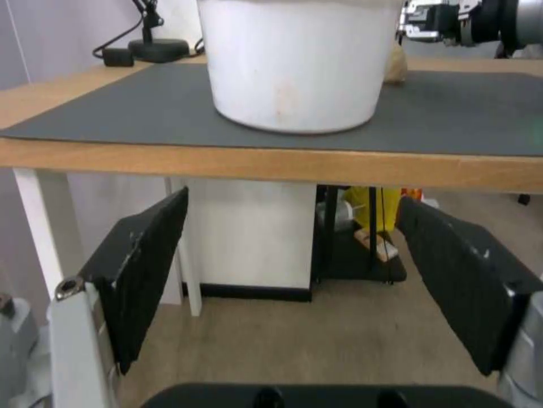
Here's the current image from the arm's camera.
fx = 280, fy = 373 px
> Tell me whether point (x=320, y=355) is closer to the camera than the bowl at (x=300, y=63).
No.
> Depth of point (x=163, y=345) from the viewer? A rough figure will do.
Approximately 1066 millimeters.
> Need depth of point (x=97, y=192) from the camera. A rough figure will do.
Approximately 1031 millimeters.
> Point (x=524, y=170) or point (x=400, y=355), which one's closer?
Point (x=524, y=170).
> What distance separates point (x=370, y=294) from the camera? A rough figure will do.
Approximately 1258 millimeters.
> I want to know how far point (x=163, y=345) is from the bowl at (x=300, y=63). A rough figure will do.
Approximately 1065 millimeters.
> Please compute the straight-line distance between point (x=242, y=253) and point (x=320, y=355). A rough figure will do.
Approximately 428 millimeters.
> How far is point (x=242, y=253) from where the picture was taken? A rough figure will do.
Approximately 1145 millimeters.
